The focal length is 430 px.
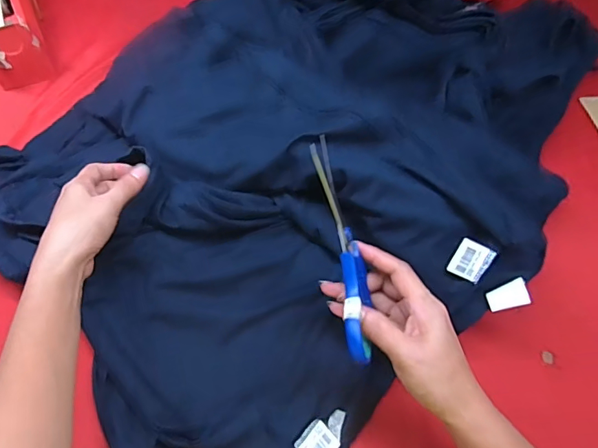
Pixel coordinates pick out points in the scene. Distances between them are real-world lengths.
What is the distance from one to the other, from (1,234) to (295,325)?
33.2 cm

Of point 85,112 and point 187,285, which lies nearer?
point 187,285

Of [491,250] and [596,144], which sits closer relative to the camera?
[491,250]

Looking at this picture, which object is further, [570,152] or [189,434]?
[570,152]

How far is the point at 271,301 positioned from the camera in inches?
18.15

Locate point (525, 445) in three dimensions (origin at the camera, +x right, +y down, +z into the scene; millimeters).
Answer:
(158, 159, 350)

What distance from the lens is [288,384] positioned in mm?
437

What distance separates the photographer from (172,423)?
395mm

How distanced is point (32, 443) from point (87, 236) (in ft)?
0.49

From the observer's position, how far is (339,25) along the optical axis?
558mm

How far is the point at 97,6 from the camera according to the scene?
63.0cm

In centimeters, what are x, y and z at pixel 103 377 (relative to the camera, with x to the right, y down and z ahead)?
(-19.4, 15.1, 40.5)

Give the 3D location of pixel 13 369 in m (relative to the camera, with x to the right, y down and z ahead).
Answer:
(-0.203, 0.104, 0.282)

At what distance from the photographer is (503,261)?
16.75 inches

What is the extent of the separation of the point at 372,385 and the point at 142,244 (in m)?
0.27

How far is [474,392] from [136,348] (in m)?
0.29

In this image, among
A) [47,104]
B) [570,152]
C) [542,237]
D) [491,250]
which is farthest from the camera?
[570,152]

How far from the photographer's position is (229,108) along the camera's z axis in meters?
0.47

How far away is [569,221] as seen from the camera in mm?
578

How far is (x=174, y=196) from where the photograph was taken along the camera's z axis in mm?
438

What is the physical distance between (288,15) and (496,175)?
312mm

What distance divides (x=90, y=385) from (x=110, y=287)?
9.7 cm

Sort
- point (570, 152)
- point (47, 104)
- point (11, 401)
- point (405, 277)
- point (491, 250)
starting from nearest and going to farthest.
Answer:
point (11, 401) → point (405, 277) → point (491, 250) → point (47, 104) → point (570, 152)
